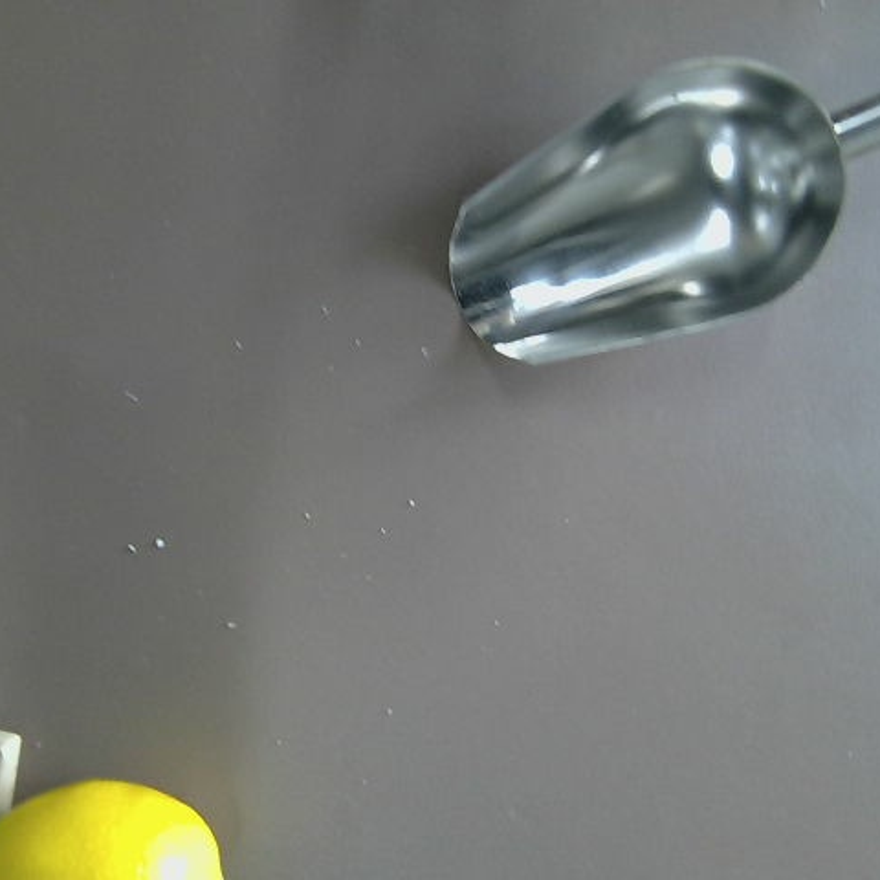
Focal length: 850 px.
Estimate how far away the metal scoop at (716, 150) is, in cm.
32.0
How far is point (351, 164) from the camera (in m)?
0.347
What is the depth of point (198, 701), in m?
0.349
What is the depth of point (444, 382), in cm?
35.3
